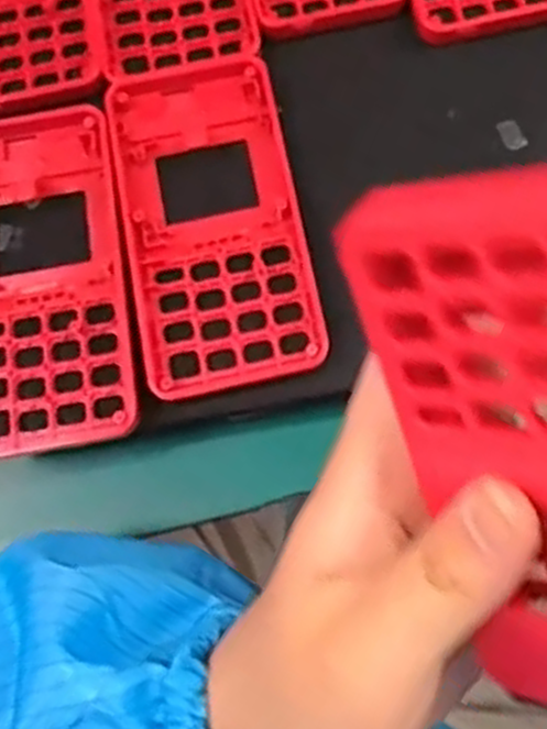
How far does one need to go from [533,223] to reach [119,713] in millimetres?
163

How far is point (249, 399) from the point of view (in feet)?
1.036

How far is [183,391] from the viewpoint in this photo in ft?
0.997

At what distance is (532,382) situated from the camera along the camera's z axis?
6.43 inches

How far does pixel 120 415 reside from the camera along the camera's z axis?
12.04 inches

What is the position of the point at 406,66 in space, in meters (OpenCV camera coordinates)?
(0.053, -0.119, 0.329)

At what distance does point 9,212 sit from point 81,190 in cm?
2.9

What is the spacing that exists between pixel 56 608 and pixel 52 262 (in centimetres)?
13.3

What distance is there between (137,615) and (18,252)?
14.5 cm

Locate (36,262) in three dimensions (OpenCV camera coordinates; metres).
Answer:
(-0.089, -0.040, 0.331)

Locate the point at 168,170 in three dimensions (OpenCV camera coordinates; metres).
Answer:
(-0.040, -0.075, 0.331)

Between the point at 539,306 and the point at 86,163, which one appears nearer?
the point at 539,306

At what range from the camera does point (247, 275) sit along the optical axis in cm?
31.6

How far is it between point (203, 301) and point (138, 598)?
0.105 meters

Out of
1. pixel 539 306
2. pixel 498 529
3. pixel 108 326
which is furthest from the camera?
pixel 108 326

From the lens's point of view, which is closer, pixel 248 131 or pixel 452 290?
pixel 452 290

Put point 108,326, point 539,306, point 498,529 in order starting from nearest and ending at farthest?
point 539,306 → point 498,529 → point 108,326

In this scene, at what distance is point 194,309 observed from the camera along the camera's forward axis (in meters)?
0.314

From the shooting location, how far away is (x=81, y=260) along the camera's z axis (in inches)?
12.95

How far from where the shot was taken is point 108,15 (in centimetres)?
34.2

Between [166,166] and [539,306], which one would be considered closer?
[539,306]

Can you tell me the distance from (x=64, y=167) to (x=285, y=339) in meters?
0.109

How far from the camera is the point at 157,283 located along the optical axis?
1.039 ft
